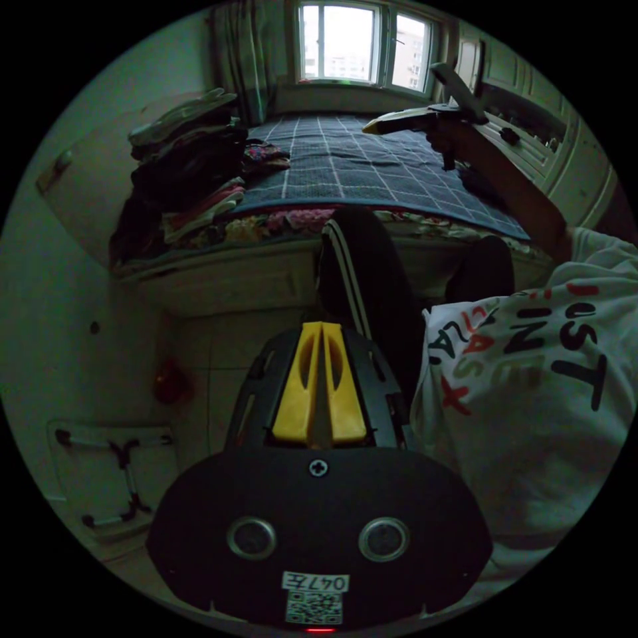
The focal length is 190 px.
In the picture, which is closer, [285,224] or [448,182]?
[285,224]

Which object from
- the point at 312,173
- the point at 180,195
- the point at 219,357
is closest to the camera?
the point at 180,195

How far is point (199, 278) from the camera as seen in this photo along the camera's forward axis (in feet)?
2.478

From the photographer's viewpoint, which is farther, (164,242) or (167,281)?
(167,281)

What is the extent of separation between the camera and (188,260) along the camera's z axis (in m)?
0.620

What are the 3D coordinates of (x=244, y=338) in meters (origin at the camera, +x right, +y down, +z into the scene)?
(-0.452, 0.078, 1.046)

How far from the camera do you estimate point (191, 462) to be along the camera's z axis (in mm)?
742

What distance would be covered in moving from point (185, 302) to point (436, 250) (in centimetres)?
133.2

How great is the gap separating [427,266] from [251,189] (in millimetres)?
873

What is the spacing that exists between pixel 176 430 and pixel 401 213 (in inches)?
62.39

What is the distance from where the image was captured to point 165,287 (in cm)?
76.2

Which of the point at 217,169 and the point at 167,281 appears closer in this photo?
the point at 217,169

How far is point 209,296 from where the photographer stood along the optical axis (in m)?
0.904

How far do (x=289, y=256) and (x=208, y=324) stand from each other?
0.749 m

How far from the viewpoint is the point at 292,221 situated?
1.872 ft

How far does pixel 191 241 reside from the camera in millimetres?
548

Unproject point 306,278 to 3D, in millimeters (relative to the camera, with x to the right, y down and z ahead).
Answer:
(-67, -219, 853)

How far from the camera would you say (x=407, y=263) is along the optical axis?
2.563 feet

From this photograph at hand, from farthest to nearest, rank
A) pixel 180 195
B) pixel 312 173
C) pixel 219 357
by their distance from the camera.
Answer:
pixel 219 357 > pixel 312 173 > pixel 180 195

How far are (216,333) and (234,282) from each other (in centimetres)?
41.3

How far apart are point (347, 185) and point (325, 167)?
20.7 cm

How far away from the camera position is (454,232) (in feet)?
1.989

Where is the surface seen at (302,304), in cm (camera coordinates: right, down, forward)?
(-11.0, -12.0, 108.1)
